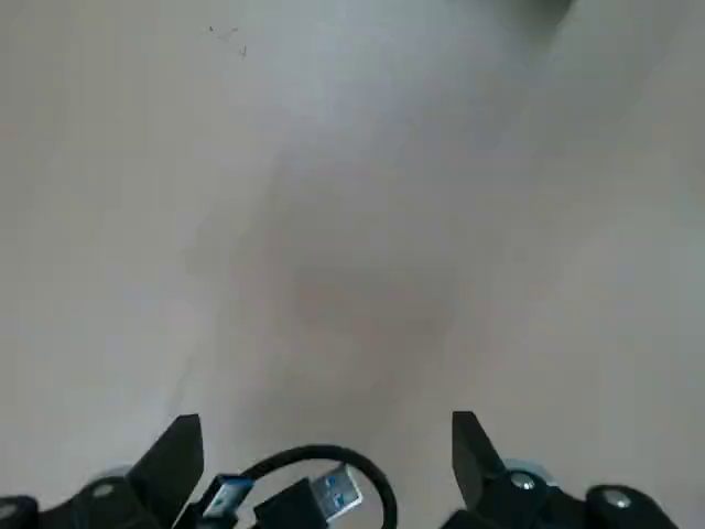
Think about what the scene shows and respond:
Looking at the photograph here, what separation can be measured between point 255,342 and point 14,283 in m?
0.201

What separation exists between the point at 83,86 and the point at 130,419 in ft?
0.904

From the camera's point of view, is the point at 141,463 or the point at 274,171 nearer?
the point at 141,463

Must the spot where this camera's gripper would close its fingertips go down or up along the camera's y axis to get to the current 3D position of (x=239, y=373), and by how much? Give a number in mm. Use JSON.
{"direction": "down", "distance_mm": 37}

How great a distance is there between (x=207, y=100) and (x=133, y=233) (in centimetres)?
12.0

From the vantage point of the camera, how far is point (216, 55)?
0.318 meters

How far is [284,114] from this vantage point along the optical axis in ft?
1.073

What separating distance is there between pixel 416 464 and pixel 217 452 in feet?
0.588

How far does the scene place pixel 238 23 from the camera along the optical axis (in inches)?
12.39

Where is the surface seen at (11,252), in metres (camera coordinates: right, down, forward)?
(-0.277, -0.011, 0.342)

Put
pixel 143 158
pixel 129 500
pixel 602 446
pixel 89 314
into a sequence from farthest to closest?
pixel 602 446, pixel 89 314, pixel 143 158, pixel 129 500

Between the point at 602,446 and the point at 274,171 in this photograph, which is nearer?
the point at 274,171

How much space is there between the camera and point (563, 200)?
1.126ft

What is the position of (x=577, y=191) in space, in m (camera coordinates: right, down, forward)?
(0.181, -0.061, 0.342)

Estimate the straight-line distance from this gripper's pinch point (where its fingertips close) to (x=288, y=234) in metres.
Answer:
0.210

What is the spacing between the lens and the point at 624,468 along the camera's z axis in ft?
1.279

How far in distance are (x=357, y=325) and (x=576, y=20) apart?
0.290 m

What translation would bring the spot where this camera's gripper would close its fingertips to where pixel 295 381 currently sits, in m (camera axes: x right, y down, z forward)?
(-0.042, 0.045, 0.212)

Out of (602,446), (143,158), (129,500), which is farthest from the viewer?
(602,446)

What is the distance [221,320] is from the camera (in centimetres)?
35.6

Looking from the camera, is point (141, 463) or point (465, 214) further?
point (465, 214)

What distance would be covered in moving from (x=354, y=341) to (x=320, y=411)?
71mm

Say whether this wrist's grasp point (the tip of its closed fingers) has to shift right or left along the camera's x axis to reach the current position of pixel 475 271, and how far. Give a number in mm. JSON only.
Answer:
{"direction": "right", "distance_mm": 109}

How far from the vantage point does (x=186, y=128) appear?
328 mm

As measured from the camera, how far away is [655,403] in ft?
1.241

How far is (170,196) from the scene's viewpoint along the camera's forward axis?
0.337 m

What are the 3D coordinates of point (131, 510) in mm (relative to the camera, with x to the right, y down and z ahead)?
(-46, 51, 88)
